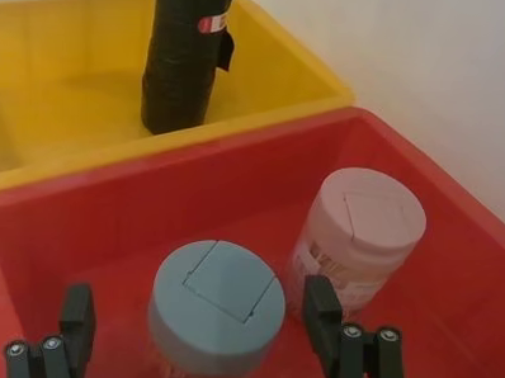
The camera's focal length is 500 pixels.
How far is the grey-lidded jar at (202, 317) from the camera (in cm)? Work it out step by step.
Physical size ≈ 4.9 cm
Edges: (148, 320), (283, 315)
Apparent size = sqrt((283 - 148)^2 + (320 - 315)^2) = 135 px
Distance = focal length * physical size / apparent size = 500 * 4.9 / 135 = 18.1 cm
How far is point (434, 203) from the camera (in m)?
0.265
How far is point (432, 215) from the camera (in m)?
0.267
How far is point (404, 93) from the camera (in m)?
0.359
